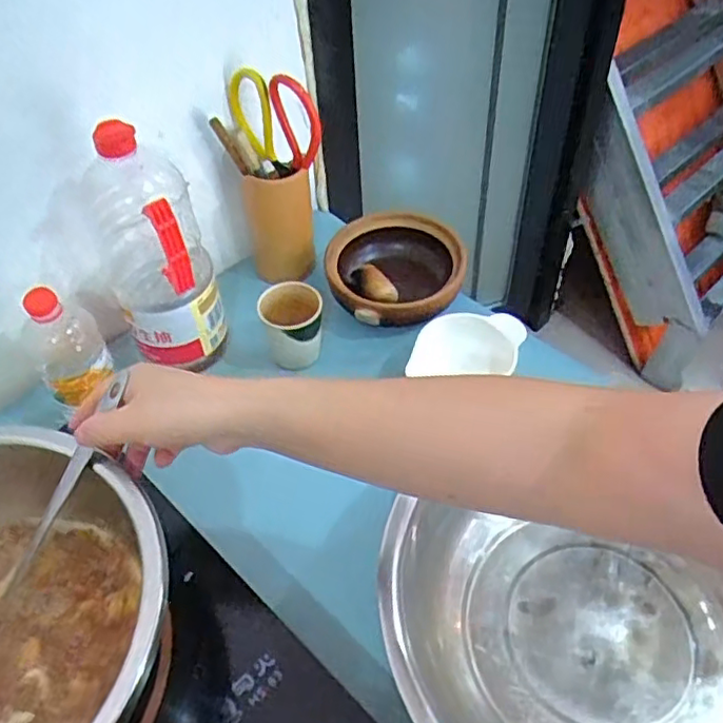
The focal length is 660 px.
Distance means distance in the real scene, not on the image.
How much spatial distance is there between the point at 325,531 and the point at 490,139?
38.67 inches

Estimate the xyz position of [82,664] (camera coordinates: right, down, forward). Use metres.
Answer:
(-0.191, 0.208, 0.449)

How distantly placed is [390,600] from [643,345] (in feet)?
4.924

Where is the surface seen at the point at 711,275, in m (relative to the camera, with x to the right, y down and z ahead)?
(0.967, -0.237, 1.808)

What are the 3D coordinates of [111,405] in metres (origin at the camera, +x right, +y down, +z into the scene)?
(-0.173, 0.030, 0.454)

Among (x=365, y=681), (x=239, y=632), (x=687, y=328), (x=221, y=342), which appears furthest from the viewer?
(x=687, y=328)

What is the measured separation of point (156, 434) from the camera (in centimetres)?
42.2

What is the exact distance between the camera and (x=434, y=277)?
887 mm

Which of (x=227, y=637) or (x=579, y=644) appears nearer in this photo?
(x=227, y=637)

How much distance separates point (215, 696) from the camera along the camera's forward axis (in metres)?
0.459

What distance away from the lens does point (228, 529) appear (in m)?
0.630

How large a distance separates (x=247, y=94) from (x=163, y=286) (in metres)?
0.225

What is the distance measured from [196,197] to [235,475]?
34.8 cm

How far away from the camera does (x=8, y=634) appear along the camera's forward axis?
0.464 meters

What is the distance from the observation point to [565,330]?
2002 mm

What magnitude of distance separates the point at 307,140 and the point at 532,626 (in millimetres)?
537

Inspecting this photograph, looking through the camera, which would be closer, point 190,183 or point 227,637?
point 227,637

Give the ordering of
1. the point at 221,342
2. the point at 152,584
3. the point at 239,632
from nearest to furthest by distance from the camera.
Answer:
the point at 152,584 < the point at 239,632 < the point at 221,342

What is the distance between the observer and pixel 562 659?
54.5cm

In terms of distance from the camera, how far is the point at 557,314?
1968 millimetres

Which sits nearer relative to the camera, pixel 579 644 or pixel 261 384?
pixel 261 384

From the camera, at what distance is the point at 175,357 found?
0.753 m

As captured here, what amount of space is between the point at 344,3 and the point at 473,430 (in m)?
0.573
